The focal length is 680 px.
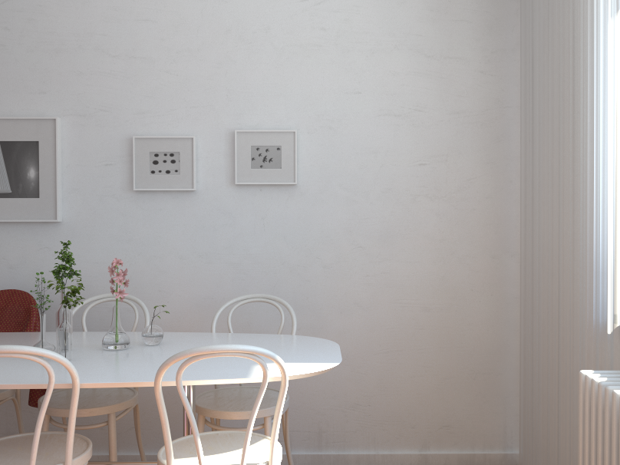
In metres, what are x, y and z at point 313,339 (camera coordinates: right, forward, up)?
(0.01, 2.80, -0.44)

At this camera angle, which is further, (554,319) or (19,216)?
(19,216)

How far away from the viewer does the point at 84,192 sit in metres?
3.48

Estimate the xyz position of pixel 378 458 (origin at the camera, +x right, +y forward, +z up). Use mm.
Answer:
(353, 3487, -1159)

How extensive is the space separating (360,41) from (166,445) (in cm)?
225

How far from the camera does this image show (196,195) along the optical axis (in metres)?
3.48

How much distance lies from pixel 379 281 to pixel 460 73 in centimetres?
114

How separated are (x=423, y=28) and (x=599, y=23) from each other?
47.4 inches

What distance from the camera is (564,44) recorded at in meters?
2.68

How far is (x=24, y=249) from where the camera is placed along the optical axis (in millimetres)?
3491

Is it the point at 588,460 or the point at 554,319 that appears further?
the point at 554,319

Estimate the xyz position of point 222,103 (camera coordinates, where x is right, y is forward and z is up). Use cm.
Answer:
(-44, 347, 66)

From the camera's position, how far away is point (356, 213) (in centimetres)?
347

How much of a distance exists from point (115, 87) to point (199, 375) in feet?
6.13

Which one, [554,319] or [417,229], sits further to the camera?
[417,229]

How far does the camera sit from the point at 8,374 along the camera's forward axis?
2.20 meters

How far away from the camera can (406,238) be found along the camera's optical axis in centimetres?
348

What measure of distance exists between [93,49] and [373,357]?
6.94 ft

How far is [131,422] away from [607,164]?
2.57 m

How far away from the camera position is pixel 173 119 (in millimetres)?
3469

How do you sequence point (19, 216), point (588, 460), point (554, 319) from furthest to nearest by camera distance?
point (19, 216) → point (554, 319) → point (588, 460)

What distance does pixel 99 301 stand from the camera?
319 cm

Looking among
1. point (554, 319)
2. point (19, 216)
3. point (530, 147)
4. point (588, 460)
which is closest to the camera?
point (588, 460)
